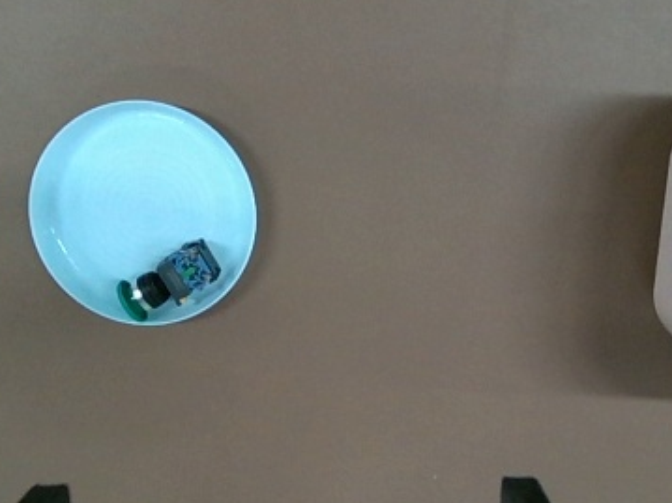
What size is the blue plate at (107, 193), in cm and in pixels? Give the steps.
Physical span ≈ 18.6 cm
Opposite edges: (29, 213), (257, 213)
Apparent span = 257 - 29 = 228 px
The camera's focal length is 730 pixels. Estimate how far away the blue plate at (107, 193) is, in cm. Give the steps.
Distance = focal length × physical span / apparent span = 730 × 18.6 / 228 = 59.6 cm
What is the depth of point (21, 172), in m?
0.600
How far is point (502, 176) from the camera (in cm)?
59.0
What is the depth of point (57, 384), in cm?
63.4
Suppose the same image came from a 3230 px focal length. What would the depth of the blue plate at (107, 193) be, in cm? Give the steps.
Distance = focal length × physical span / apparent span = 3230 × 18.6 / 228 = 263.5 cm
